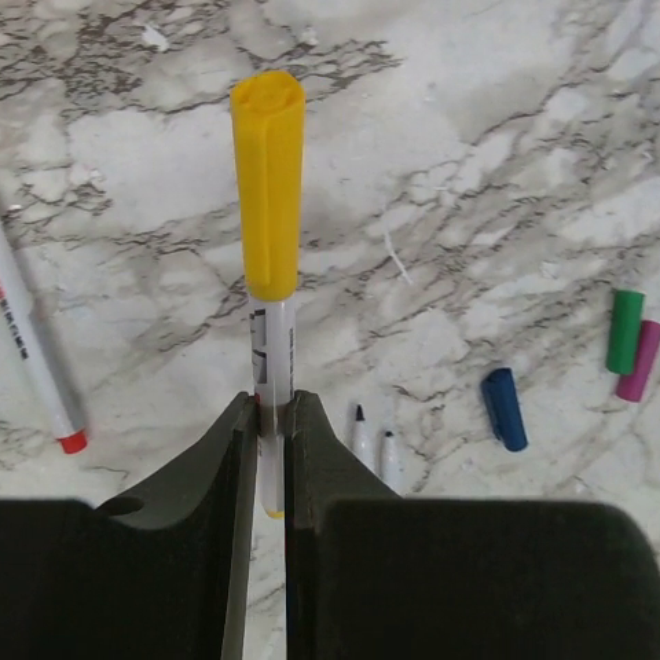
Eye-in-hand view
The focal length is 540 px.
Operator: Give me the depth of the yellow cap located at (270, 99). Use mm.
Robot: 87
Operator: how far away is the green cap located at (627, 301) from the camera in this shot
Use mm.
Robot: 257
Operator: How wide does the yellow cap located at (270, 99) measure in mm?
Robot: 11
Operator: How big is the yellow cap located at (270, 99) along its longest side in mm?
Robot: 45
